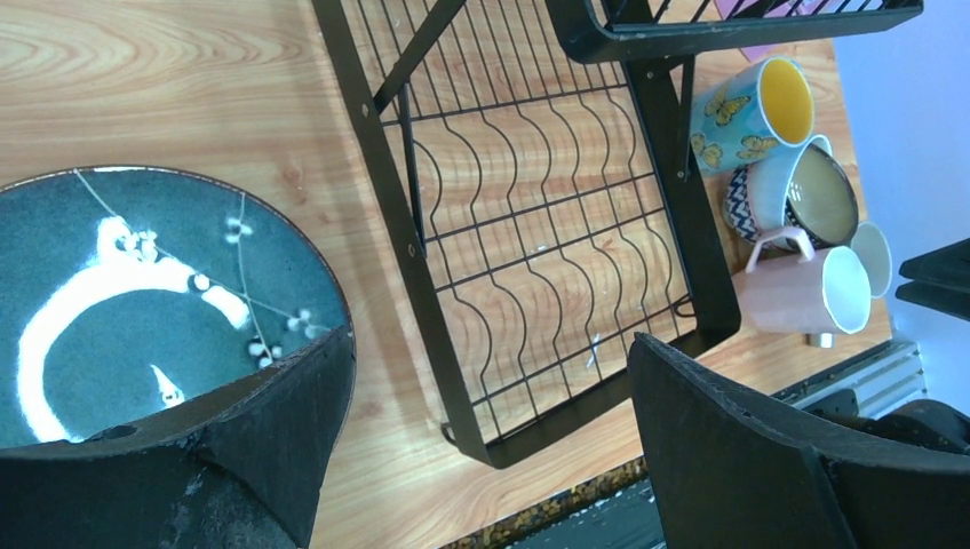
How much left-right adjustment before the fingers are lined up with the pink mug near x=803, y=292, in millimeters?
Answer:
right: 294 mm
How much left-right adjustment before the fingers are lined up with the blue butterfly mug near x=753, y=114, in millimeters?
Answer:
right: 229 mm
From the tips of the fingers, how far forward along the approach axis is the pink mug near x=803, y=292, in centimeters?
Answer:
20.3 cm
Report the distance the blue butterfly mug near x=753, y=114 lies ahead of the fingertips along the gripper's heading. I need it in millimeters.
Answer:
305 mm
